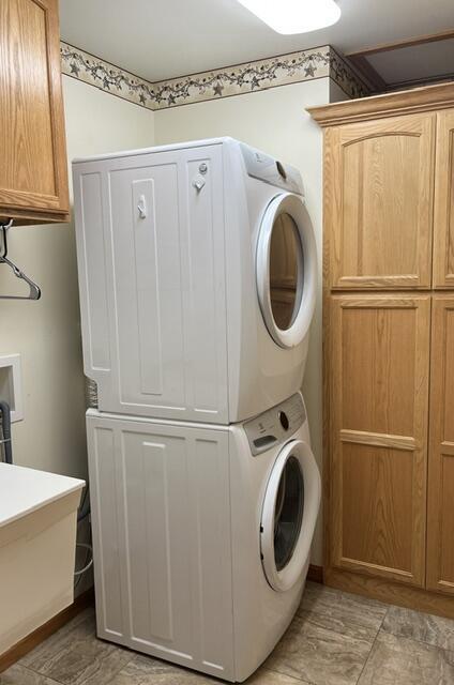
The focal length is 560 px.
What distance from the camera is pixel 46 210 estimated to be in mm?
1646

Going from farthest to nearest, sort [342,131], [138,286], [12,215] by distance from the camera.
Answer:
[342,131] > [138,286] > [12,215]

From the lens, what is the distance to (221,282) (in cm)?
173

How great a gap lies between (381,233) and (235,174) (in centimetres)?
80

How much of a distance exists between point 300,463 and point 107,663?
3.35ft

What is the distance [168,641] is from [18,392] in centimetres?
105

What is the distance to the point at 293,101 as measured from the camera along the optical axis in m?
2.38

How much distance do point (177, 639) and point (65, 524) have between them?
2.72 ft

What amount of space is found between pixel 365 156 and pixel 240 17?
2.27ft

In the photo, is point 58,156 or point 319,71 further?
point 319,71

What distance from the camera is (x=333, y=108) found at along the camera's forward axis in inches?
87.3

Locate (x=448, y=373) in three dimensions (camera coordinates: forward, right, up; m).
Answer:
(2.15, 0.85, -0.12)

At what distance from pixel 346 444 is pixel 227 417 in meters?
0.81

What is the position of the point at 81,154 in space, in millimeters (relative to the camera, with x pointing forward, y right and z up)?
(2279, -594, 770)

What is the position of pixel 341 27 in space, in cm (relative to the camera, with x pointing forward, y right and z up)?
(211, 43, 119)

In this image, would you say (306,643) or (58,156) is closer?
(58,156)

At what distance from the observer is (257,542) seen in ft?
6.01

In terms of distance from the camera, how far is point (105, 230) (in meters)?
1.91

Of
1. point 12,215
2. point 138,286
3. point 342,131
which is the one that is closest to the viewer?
point 12,215

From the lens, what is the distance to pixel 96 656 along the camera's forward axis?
2.09 m

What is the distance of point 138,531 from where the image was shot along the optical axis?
2.00m

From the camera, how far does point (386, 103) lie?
2.12m
